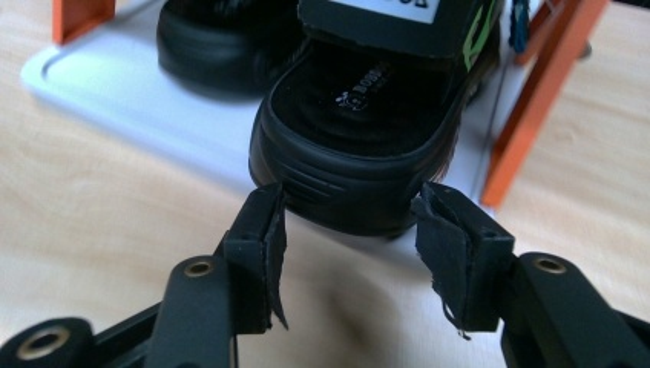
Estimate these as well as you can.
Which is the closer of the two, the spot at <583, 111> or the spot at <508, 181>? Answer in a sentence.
Of the spot at <583, 111> and the spot at <508, 181>, the shallower in depth is the spot at <508, 181>.
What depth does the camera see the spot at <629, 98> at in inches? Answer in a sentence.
In this image, the depth of the spot at <629, 98> is roughly 7.6 inches.
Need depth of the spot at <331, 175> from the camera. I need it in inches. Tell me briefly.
The camera depth at the spot at <331, 175> is 3.6 inches.
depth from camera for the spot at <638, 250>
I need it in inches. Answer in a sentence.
Relative to the camera, the spot at <638, 250> sits at a depth of 5.3 inches.
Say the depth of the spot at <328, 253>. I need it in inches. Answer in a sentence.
The spot at <328, 253> has a depth from the camera of 5.1 inches.
